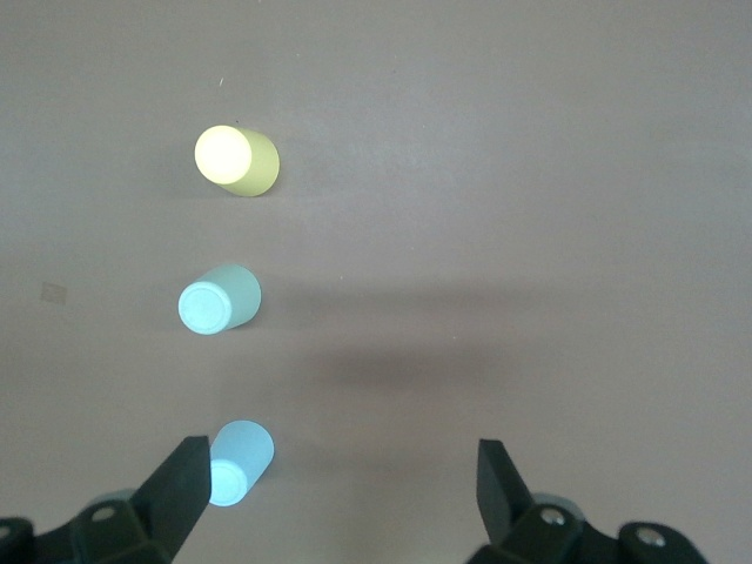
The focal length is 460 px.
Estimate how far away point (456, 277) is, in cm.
54.3
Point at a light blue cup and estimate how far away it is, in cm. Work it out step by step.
Pixel: (223, 300)
Edges: (207, 274), (233, 327)
Apparent span = √((233 − 207)² + (327 − 274)²) = 59 px
True span ≈ 6.2 cm
Depth = focal length × true span / apparent span = 460 × 6.2 / 59 = 48.3 cm
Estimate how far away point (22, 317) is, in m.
0.557
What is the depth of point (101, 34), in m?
0.506
